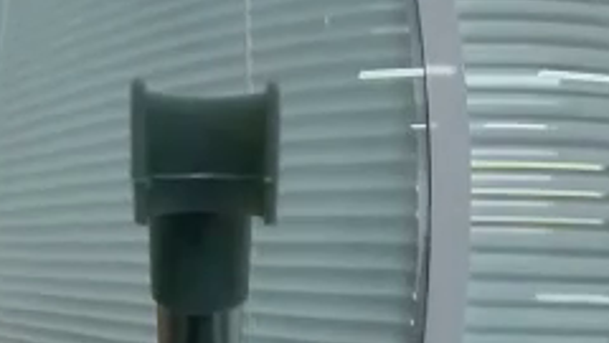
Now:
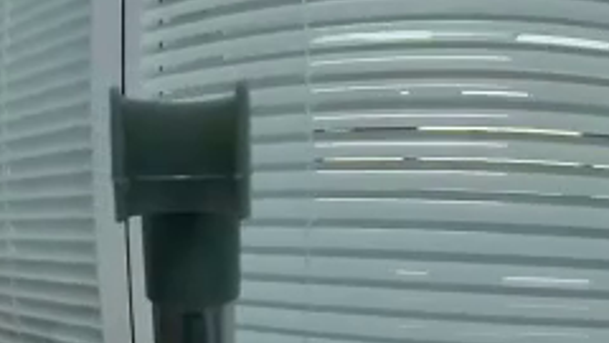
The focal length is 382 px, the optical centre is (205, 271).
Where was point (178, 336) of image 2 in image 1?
on the gripper
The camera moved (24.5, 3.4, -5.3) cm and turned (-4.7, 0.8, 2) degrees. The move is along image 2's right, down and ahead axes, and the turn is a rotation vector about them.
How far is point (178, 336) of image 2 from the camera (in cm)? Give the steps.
Same point in image 1: it moves with the camera, so can't triangulate
Depth: about 9.2 cm
